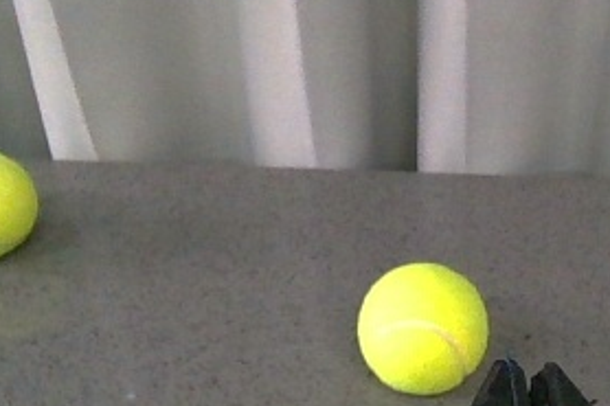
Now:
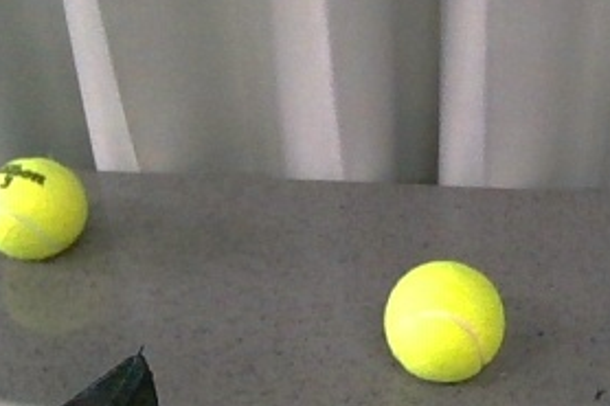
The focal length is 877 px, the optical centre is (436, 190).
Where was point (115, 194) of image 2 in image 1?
[70, 185]
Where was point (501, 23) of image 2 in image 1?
out of view
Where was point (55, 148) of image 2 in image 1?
[5, 133]
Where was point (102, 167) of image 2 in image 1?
[56, 155]
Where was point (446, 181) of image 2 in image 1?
[426, 166]
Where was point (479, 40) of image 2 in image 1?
[459, 18]
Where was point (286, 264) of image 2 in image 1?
[254, 262]
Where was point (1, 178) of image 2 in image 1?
out of view
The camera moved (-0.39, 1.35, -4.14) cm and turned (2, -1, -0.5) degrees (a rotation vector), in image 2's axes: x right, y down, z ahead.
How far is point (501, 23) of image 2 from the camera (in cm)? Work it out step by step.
In image 1: out of view, so can't triangulate
Depth ≈ 61.5 cm
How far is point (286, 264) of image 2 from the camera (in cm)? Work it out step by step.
In image 1: (254, 262)
Lens distortion: small
With the camera's turn undone = (254, 262) rotated by (-2, 1, 0.5) degrees = (269, 291)
Shift in y = 291 − 264 = 27 px
Pixels from centre = 291 − 190 = 101 px
Depth = (focal length × move down − pixels from centre × move ahead) ÷ shift = (877 × 1.35 − 101 × (-4.14)) ÷ 27 = (1183.95 − (-418.14)) ÷ 27 = 1602.09 ÷ 27 = 59.3 cm
